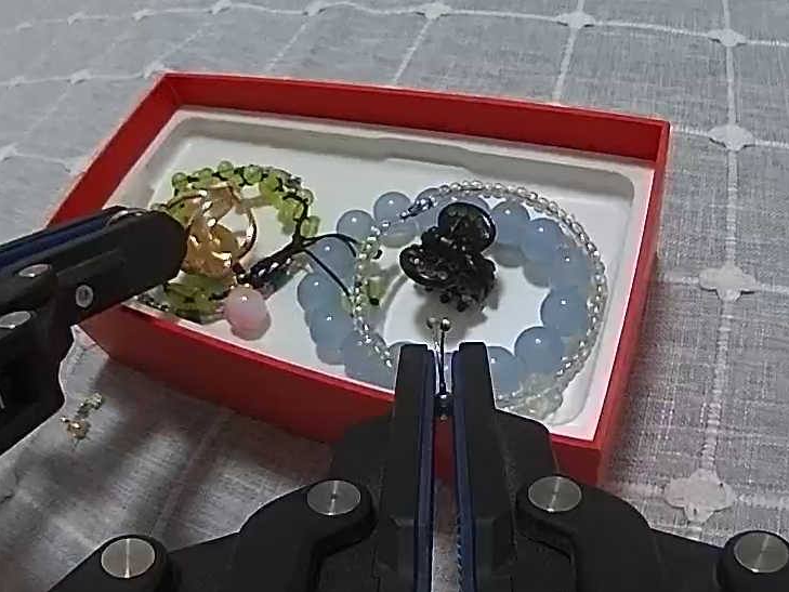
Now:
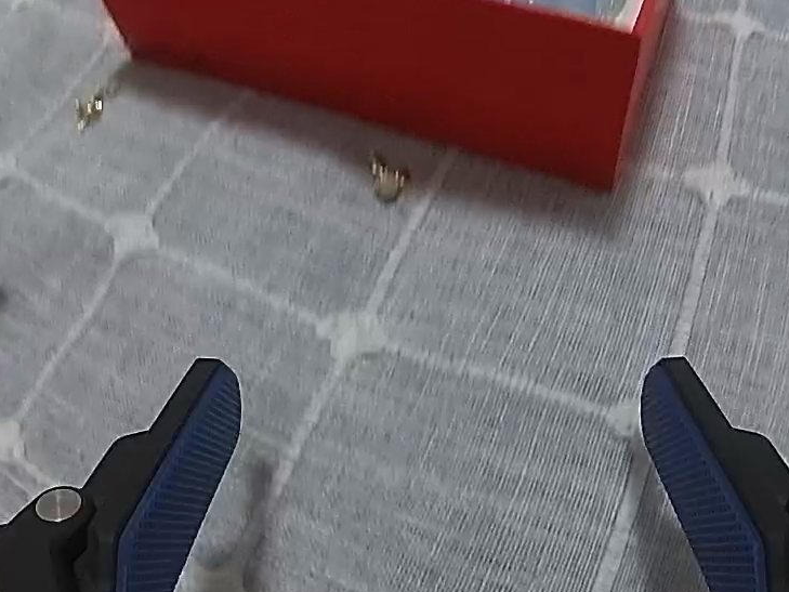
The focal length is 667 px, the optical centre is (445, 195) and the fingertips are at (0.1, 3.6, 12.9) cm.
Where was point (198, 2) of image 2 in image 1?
[163, 349]
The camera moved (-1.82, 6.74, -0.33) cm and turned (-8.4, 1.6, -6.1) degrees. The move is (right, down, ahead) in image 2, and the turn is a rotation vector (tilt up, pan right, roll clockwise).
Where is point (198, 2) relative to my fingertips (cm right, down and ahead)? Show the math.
Same point in image 1: (163, 349)
Lens distortion: too large to triangulate
Estimated depth ≈ 18.5 cm
Right of the camera ≈ -7.4 cm
Down from the camera ≈ -5.8 cm
Offset = (right, down, depth) − fingertips = (-7.4, -5.8, 18.5) − (0.1, 3.6, 12.9) = (-7.5, -9.4, 5.6) cm
If I closed now, would that point be between the fingertips? no
